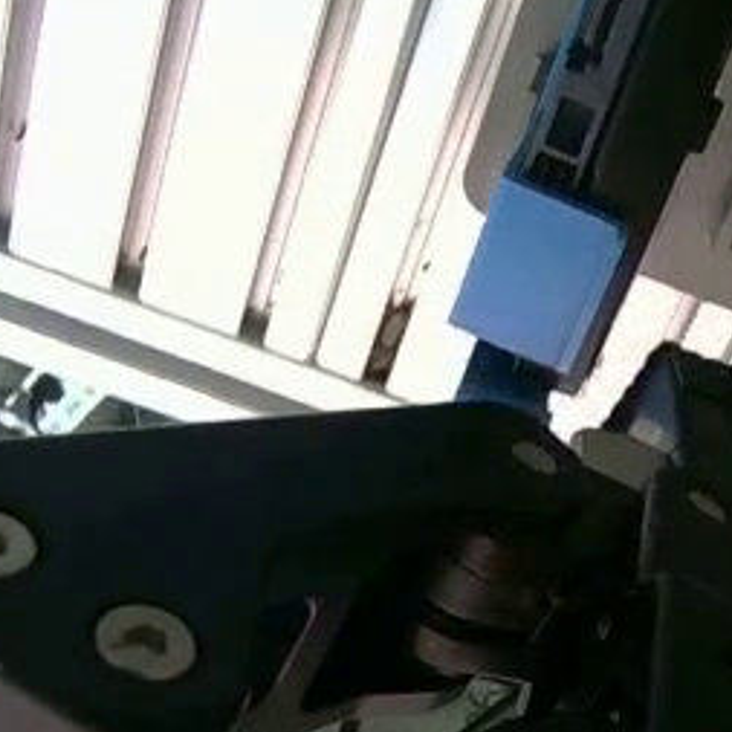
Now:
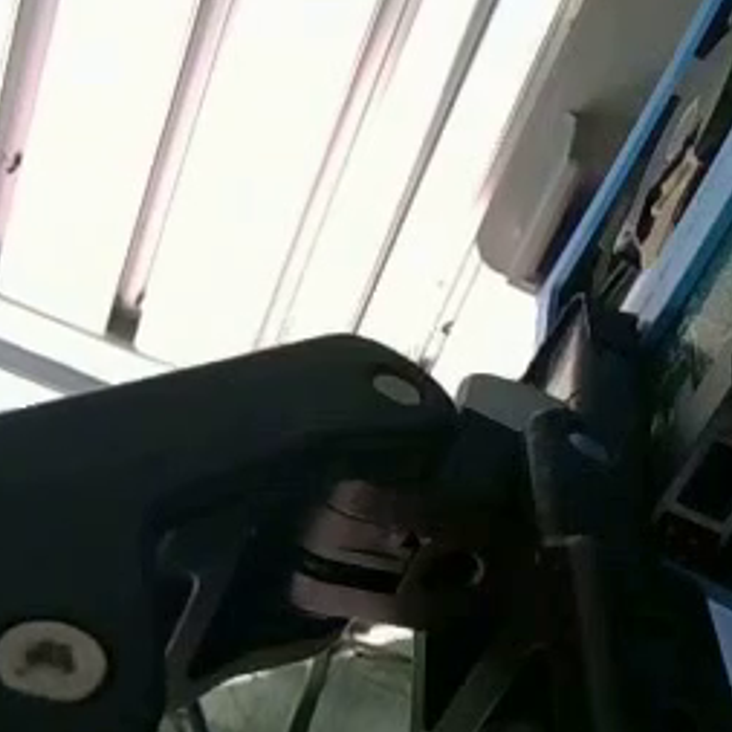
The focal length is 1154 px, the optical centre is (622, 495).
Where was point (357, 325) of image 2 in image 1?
[343, 265]
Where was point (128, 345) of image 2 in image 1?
[134, 297]
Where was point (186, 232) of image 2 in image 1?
[180, 188]
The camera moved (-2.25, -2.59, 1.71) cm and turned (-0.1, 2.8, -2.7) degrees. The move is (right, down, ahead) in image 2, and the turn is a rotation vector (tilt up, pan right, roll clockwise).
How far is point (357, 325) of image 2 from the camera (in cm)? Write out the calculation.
In image 1: (343, 265)
Lens distortion: small
Without the rotation = (343, 265) rotated by (0.1, -2.8, 2.7) degrees = (294, 246)
Parallax in y = 246 - 325 = -79 px
Pixels from centre = 246 - 495 = -249 px
Depth = (focal length * move down - pixels from centre * move ahead) / parallax = (1154 * (-2.59) - (-249) * 1.71) / (-79) = (-2988.86 - (-425.79)) / (-79) = -2563.07 / (-79) = 32.4 cm
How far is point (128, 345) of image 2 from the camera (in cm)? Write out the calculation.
In image 1: (134, 297)
Lens distortion: small
Without the rotation = (134, 297) rotated by (0.1, -2.8, 2.7) degrees = (76, 266)
Parallax in y = 266 - 345 = -79 px
Pixels from centre = 266 - 495 = -229 px
Depth = (focal length * move down - pixels from centre * move ahead) / parallax = (1154 * (-2.59) - (-229) * 1.71) / (-79) = (-2988.86 - (-391.59)) / (-79) = -2597.27 / (-79) = 32.9 cm
